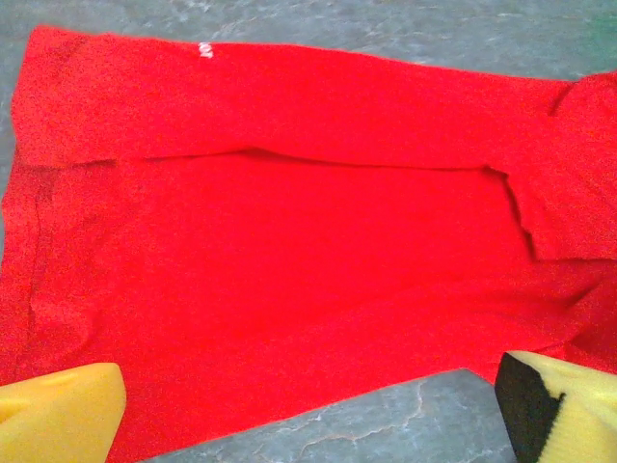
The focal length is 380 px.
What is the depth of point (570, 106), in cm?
38.9
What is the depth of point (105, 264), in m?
0.269
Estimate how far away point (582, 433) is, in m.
0.067
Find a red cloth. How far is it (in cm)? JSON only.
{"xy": [285, 231], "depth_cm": 30.2}
